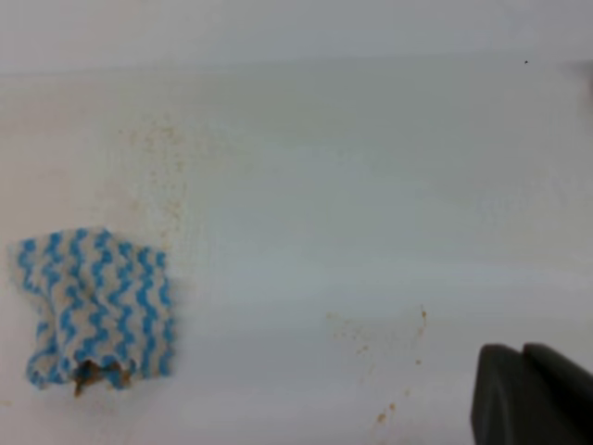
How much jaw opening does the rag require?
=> Around 7.1 cm across.
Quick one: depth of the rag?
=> It's roughly 29.2 cm from the lens.
